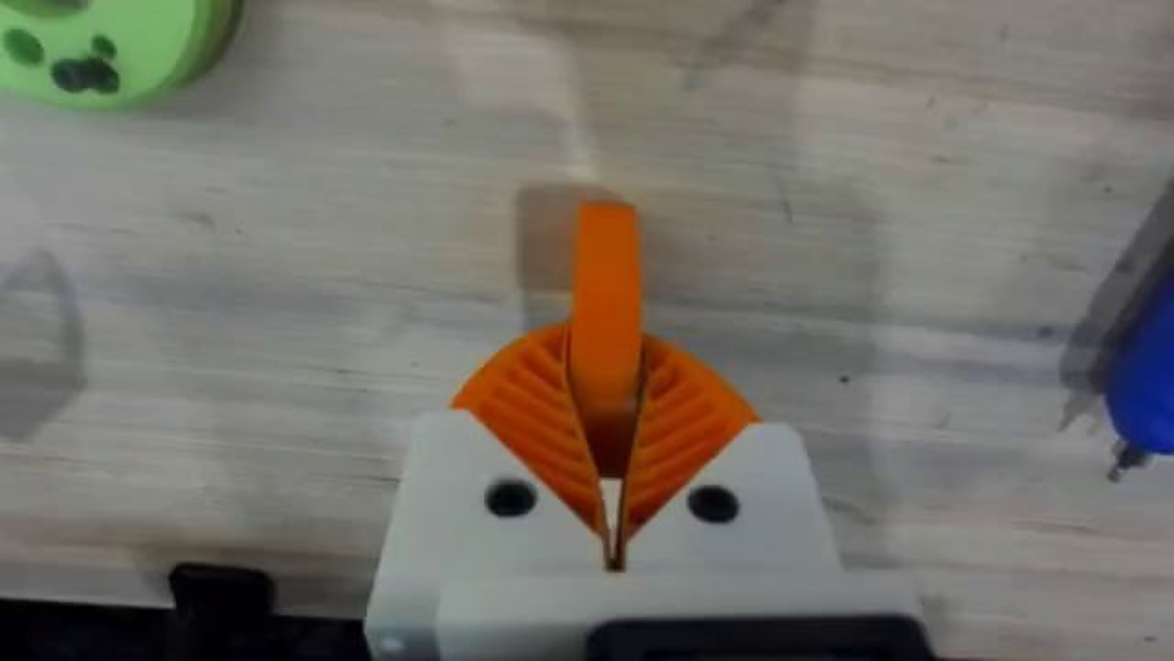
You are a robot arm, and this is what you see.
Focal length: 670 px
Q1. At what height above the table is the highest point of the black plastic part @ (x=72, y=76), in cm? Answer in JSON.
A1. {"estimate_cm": 2.5}

